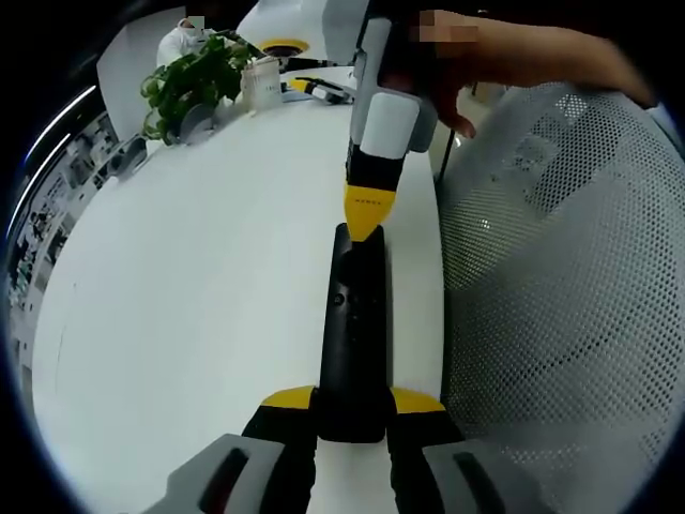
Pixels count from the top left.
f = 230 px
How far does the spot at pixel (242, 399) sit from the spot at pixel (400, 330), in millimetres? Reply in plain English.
The spot at pixel (400, 330) and the spot at pixel (242, 399) are 113 millimetres apart.
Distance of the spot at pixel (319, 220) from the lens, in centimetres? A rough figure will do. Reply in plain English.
From where the picture was taken, the spot at pixel (319, 220) is about 19 centimetres away.
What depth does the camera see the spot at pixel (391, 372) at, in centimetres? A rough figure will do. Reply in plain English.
The spot at pixel (391, 372) is at a depth of 13 centimetres.
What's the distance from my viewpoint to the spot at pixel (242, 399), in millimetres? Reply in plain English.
Relative to the camera, the spot at pixel (242, 399) sits at a depth of 115 millimetres.
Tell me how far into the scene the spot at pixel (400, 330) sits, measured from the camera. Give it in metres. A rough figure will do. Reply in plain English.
Along the camera's viewing axis, the spot at pixel (400, 330) is 0.14 metres out.
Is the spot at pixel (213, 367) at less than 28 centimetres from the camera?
yes
